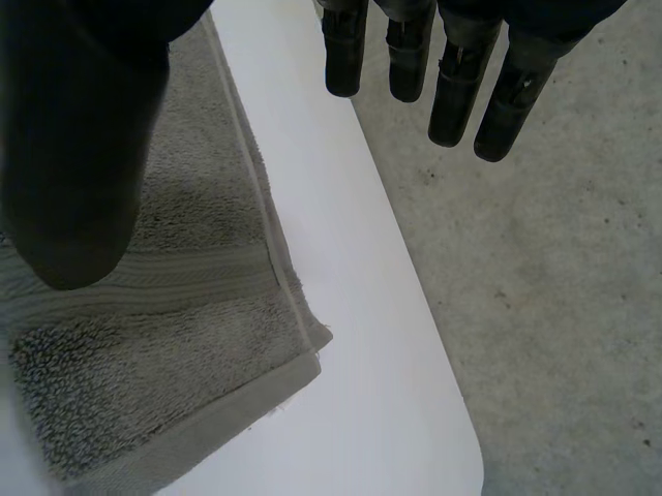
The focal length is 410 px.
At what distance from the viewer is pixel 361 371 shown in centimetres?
38.1

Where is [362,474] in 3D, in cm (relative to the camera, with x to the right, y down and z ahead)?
(2.8, 18.6, 32.7)

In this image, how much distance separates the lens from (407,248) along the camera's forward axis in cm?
64.5

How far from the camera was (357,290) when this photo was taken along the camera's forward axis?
17.11 inches

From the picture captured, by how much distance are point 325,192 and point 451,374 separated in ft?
1.166

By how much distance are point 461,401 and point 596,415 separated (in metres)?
0.175

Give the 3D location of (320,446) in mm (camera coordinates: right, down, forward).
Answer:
(-5, 147, 294)

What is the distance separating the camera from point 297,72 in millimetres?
521

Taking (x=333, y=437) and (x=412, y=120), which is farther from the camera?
(x=412, y=120)

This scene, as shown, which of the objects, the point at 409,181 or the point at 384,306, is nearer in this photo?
the point at 384,306

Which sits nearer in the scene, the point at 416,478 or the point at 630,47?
the point at 416,478

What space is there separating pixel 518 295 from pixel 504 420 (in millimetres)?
192

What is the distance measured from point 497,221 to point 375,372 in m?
0.308

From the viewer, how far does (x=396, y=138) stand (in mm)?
640

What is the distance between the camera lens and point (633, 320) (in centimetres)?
51.6

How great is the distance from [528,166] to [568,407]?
1.112ft

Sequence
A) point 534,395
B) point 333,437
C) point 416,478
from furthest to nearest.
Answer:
1. point 534,395
2. point 416,478
3. point 333,437

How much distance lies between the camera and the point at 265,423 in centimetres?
25.9

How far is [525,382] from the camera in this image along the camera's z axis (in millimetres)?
584

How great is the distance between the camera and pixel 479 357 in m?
0.611

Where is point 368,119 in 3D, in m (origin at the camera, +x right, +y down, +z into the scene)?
(0.067, -0.203, 0.659)

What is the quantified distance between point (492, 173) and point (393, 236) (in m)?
0.167

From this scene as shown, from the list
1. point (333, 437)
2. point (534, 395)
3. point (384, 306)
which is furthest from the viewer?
point (534, 395)
